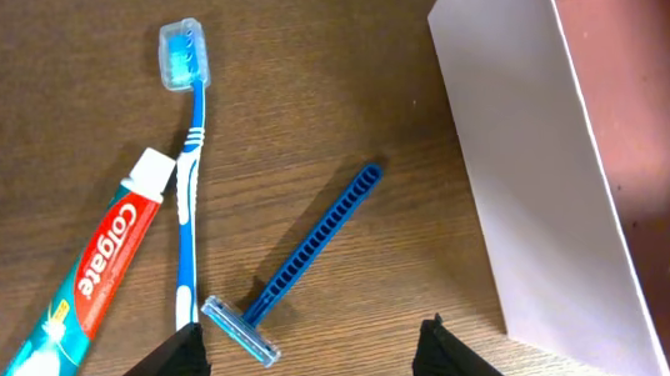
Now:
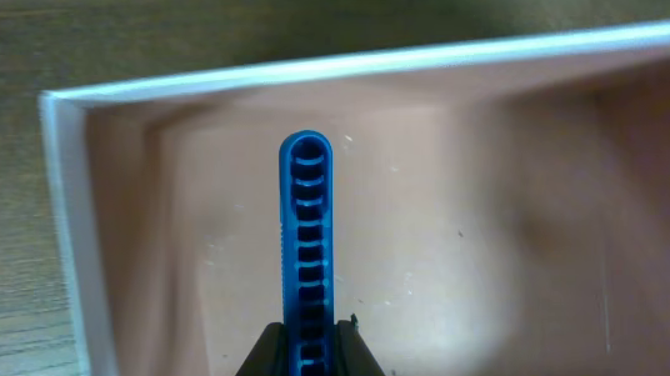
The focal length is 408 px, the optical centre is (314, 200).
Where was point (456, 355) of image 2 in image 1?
[662, 171]
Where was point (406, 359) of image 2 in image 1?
[625, 176]
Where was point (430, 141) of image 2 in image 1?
[608, 16]
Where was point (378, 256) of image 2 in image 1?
[588, 98]
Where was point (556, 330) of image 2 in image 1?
out of view
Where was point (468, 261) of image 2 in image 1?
[653, 98]
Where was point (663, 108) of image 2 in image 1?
out of view
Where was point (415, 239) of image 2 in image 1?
[612, 84]
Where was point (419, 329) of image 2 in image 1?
[629, 151]
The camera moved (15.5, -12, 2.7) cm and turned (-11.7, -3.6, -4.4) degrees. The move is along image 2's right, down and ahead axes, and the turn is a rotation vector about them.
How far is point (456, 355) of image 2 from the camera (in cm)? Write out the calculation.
In image 1: (662, 171)
Lens distortion: small
With the camera's turn undone = (662, 171) rotated by (11.7, 3.6, 4.4) degrees = (725, 111)
Disparity in x = 725 − 456 = 269 px
Pixels from centre = 725 − 314 = 411 px
Depth = (focal length × move right − pixels from centre × move ahead) / disparity = (408 × 15.5 − 411 × 2.7) / 269 = (6324 − 1109.7) / 269 = 5214.3 / 269 = 19.4 cm
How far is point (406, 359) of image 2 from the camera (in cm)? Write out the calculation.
In image 1: (625, 176)
Lens distortion: small
With the camera's turn undone = (625, 176) rotated by (11.7, 3.6, 4.4) degrees = (682, 114)
Disparity in x = 682 − 406 = 276 px
Pixels from centre = 682 − 314 = 368 px
Depth = (focal length × move right − pixels from centre × move ahead) / disparity = (408 × 15.5 − 368 × 2.7) / 276 = (6324 − 993.6) / 276 = 5330.4 / 276 = 19.3 cm
